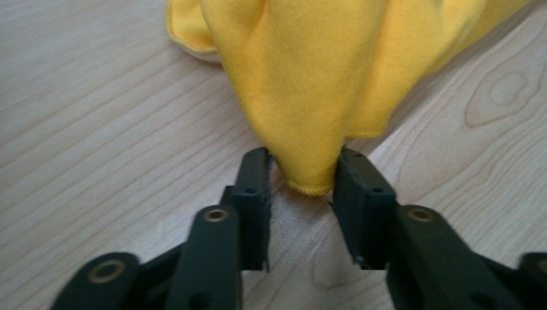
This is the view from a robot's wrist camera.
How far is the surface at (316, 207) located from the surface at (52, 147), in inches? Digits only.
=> 4.7
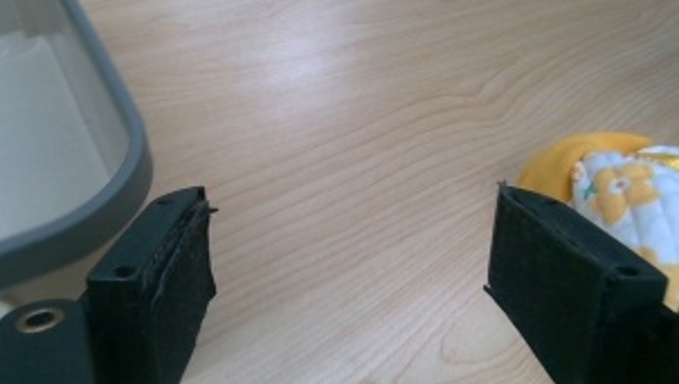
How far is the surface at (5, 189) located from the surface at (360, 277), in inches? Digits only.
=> 7.1
